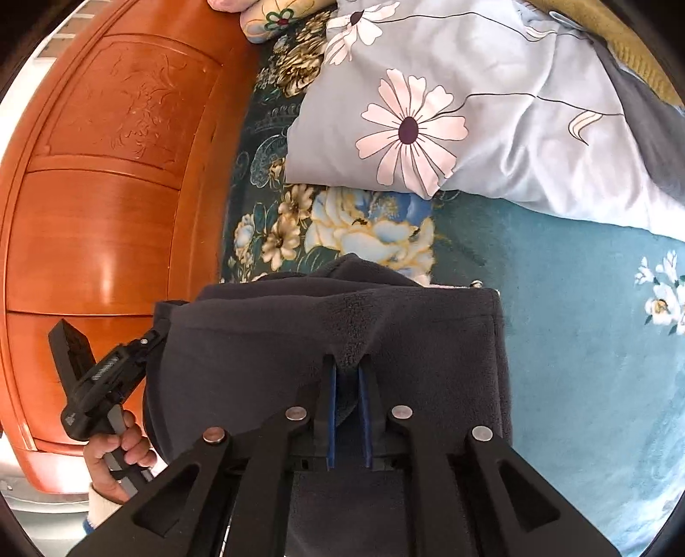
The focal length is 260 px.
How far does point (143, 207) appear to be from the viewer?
14.80 inches

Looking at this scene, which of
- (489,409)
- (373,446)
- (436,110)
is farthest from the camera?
(436,110)

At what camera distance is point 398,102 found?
0.23m

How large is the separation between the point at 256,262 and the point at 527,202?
0.42m

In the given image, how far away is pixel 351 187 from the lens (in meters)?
0.33

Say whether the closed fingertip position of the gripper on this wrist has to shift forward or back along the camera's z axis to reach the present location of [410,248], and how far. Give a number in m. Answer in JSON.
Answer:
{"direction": "forward", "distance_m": 0.177}

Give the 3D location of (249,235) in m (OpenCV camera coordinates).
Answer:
(-0.170, -0.110, 0.468)

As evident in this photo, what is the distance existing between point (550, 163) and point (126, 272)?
24.55 inches

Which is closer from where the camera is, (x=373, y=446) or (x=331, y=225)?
(x=373, y=446)

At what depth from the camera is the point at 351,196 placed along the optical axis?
354mm

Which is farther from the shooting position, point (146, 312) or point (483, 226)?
point (146, 312)

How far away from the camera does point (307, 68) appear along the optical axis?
414mm

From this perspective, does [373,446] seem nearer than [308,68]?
Yes

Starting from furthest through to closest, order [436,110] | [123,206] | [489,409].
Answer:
1. [123,206]
2. [436,110]
3. [489,409]

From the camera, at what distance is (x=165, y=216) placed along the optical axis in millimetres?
416

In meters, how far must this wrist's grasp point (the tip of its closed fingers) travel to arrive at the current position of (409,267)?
0.21

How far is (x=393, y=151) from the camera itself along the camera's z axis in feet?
0.81

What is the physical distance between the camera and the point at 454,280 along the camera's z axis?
0.28m

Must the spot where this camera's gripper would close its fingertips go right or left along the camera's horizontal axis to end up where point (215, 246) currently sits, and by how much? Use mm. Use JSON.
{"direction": "left", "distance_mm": 263}

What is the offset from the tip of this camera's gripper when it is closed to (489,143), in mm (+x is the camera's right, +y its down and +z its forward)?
(131, -170, 49)

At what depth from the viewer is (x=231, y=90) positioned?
465 mm

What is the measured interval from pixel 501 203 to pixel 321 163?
0.23m

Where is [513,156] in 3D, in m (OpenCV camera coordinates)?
(0.153, -0.122, 0.173)

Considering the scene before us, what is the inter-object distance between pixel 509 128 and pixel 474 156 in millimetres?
46

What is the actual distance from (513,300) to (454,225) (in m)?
0.11

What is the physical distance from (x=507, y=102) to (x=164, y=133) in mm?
575

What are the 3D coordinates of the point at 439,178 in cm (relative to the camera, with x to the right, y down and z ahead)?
(9.8, -11.4, 23.1)
